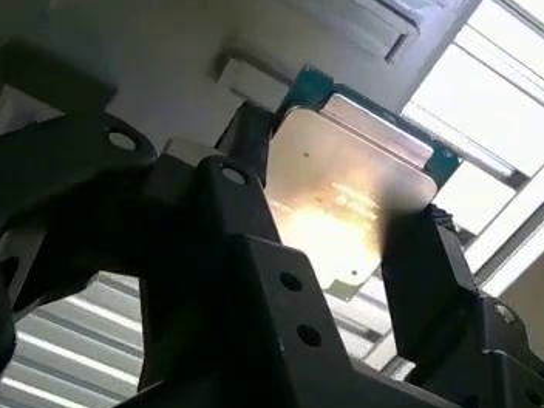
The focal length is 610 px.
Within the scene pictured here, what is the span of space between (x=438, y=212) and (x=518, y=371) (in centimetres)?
5.9

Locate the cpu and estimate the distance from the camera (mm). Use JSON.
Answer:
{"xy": [345, 181], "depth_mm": 142}

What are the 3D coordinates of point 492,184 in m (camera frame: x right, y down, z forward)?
(0.106, -0.009, 0.288)

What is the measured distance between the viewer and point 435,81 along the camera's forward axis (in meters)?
0.262

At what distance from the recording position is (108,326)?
0.343m

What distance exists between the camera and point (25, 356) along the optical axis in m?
0.357

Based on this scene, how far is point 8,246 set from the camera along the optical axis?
8.7 centimetres

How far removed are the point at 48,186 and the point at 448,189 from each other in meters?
0.230

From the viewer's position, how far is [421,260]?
0.139 metres

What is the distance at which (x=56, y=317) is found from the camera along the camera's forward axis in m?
0.341

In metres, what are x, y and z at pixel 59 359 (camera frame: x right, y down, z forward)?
(-0.121, 0.089, 0.358)

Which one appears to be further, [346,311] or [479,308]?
[346,311]

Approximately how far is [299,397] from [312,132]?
0.079 meters

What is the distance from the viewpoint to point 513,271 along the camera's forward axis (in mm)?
309

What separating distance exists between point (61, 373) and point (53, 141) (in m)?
0.297

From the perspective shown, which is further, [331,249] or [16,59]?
[16,59]

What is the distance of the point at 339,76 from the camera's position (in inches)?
9.98

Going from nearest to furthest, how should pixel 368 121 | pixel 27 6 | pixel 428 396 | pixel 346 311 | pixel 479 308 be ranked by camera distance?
pixel 428 396
pixel 479 308
pixel 368 121
pixel 27 6
pixel 346 311
